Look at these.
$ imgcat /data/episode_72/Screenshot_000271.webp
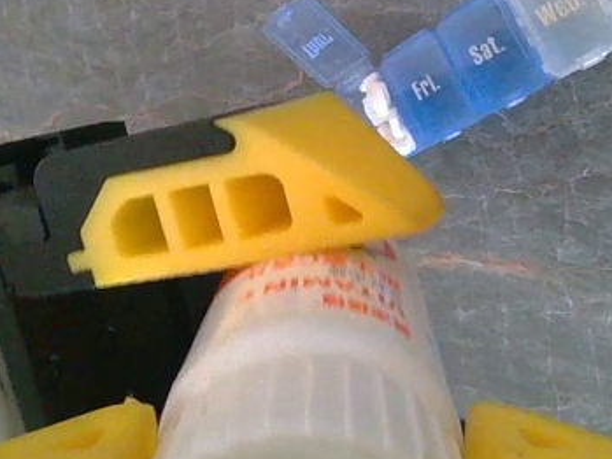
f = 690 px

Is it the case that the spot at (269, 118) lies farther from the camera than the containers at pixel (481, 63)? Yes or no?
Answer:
No.
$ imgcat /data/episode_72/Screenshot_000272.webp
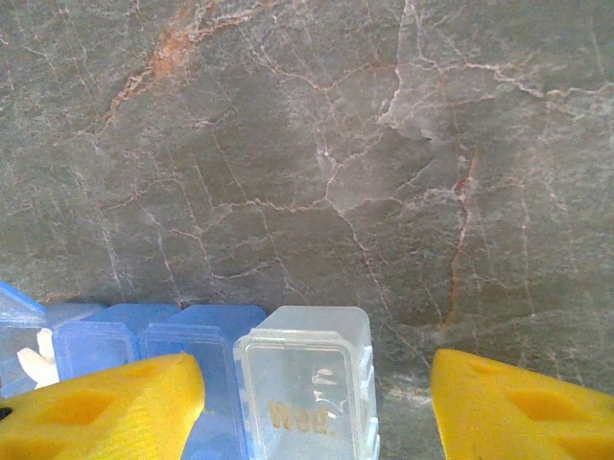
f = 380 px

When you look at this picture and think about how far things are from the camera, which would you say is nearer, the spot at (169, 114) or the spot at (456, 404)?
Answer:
spot at (456, 404)
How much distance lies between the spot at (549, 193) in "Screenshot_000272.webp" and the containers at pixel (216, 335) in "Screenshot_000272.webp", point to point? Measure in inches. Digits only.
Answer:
3
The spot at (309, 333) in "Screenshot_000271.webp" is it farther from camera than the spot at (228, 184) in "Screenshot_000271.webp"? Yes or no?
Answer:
No.
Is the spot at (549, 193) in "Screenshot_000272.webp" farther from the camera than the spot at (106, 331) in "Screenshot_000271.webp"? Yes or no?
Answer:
No.
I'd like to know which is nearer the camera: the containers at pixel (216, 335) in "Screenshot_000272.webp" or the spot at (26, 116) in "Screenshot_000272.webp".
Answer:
containers at pixel (216, 335) in "Screenshot_000272.webp"
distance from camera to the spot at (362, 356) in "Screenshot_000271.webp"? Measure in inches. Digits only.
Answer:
4
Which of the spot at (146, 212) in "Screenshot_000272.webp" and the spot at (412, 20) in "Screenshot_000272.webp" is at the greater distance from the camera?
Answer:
spot at (146, 212) in "Screenshot_000272.webp"
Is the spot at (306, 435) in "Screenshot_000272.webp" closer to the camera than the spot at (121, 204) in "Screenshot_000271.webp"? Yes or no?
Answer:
Yes.
